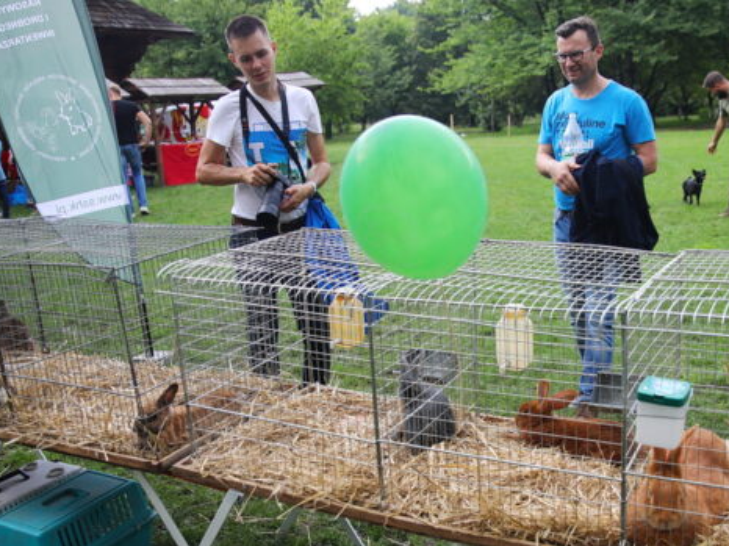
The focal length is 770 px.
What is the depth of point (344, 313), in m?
2.852
